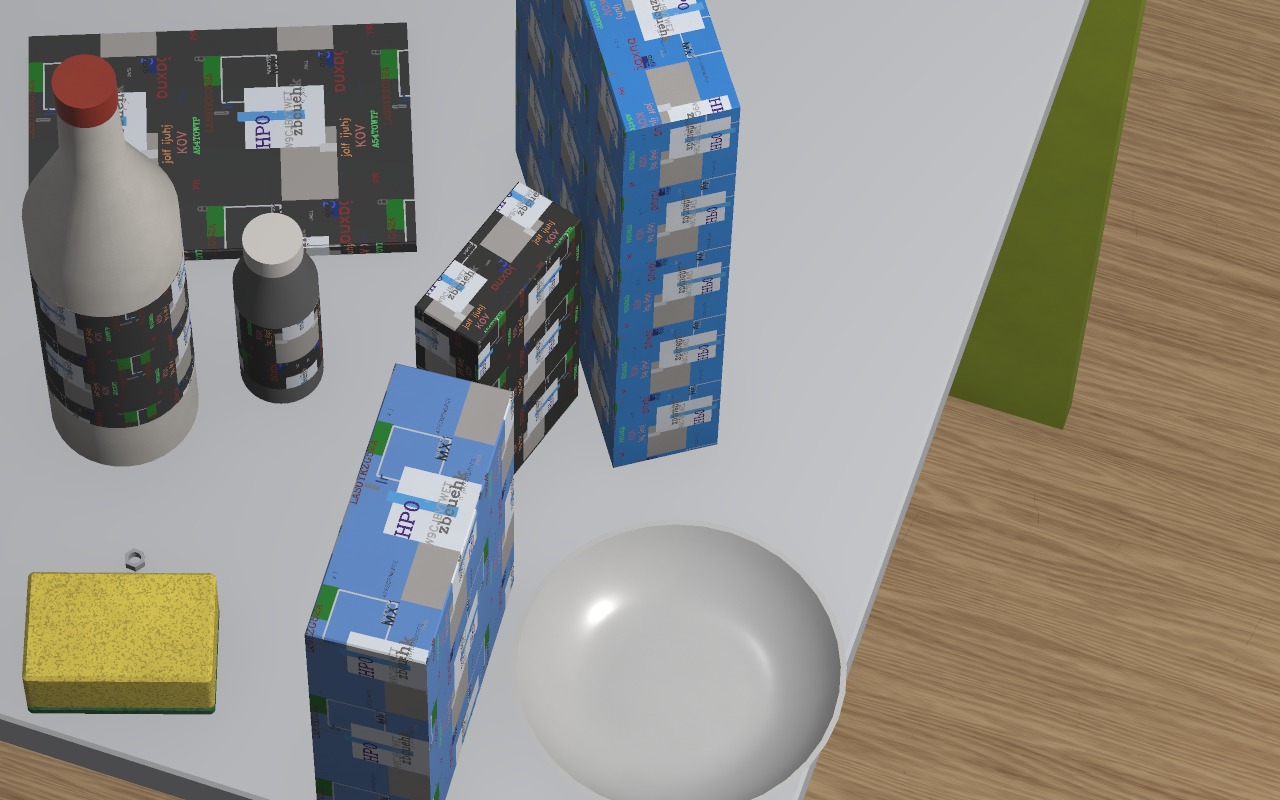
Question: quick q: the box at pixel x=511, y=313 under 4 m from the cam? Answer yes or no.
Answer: yes

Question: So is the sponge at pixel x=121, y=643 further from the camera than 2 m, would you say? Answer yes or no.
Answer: yes

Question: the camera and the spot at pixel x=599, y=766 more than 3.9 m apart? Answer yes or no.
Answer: no

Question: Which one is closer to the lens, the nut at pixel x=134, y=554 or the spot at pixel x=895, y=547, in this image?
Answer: the nut at pixel x=134, y=554

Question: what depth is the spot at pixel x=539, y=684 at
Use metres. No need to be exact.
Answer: 2.6 m

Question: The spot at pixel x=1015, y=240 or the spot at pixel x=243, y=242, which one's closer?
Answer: the spot at pixel x=243, y=242

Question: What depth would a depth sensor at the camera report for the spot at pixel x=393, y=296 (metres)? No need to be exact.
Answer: 2.8 m

